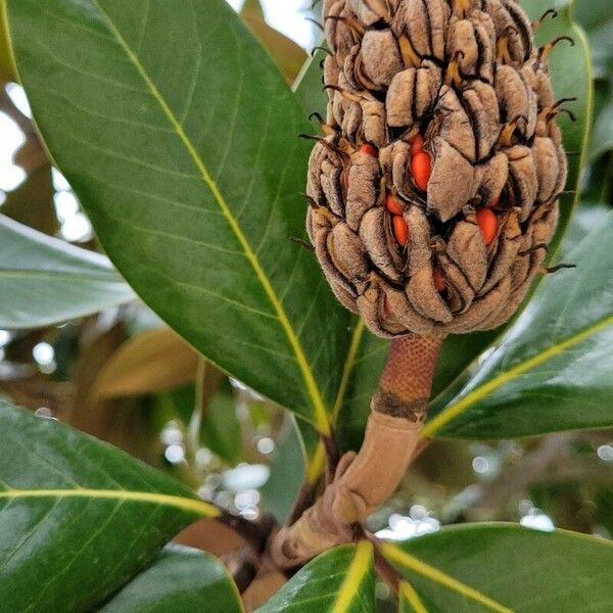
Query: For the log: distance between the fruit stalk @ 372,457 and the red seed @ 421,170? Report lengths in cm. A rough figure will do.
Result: Somewhere around 7cm.
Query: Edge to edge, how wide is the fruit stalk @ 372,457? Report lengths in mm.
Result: 13mm wide.
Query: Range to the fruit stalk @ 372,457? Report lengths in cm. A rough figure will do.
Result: Depth: 27cm.
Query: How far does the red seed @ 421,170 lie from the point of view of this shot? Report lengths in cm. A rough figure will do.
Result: About 23cm.
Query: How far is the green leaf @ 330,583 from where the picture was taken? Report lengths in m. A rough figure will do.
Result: It's roughly 0.26m from the lens.
